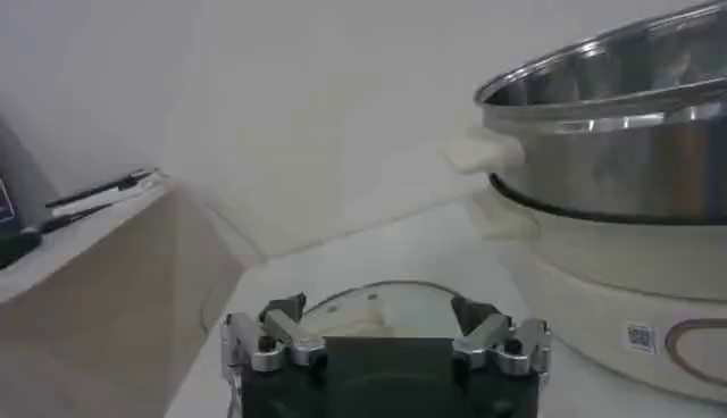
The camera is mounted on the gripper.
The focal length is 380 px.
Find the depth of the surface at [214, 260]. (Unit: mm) I'd say 743 mm.
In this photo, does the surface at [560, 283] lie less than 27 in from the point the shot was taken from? yes
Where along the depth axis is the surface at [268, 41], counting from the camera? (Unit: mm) Around 599 mm.
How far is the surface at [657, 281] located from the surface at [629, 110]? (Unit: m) Approximately 0.11 m.
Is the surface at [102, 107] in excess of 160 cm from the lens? no
